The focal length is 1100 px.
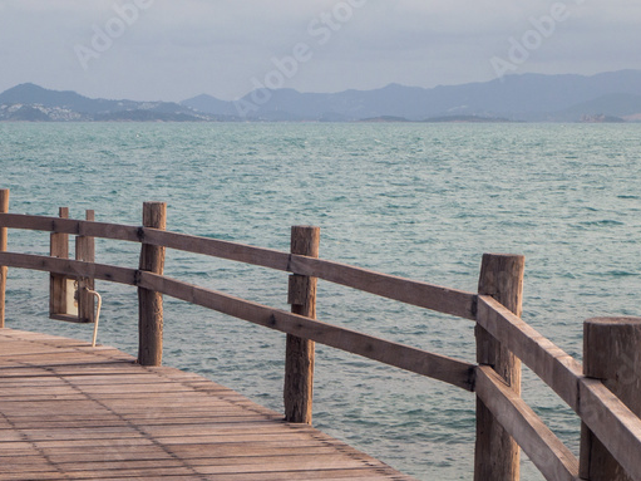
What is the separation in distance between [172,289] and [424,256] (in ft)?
89.5

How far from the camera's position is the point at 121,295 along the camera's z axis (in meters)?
22.4

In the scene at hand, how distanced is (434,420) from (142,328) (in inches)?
276

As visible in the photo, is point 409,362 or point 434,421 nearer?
point 409,362

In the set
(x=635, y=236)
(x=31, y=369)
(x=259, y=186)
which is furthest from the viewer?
(x=259, y=186)

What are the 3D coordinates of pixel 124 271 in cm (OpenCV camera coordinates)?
(-146, 23, 810)

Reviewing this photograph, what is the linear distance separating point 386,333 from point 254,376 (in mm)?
4052

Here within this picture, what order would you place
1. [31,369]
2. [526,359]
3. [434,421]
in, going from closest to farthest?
[526,359], [31,369], [434,421]

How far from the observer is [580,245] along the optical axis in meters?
38.1

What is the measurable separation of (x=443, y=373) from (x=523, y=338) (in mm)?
1108

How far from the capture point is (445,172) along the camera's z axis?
7907 centimetres

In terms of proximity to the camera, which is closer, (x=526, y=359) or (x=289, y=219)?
(x=526, y=359)

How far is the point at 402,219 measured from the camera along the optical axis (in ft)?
152

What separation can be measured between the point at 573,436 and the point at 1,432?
29.7ft

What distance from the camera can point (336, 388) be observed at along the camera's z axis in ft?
52.1

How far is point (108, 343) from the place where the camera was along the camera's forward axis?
60.3 feet

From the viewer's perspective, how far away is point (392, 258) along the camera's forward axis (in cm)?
3437

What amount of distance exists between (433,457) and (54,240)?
518cm

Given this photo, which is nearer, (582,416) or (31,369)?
(582,416)

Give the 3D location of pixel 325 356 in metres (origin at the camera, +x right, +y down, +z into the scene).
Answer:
(0.08, 1.90, 18.07)

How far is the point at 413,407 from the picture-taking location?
15039 mm

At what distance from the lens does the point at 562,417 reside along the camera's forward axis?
14.6 meters

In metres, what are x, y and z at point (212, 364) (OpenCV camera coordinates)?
(-1.67, 1.93, 16.96)
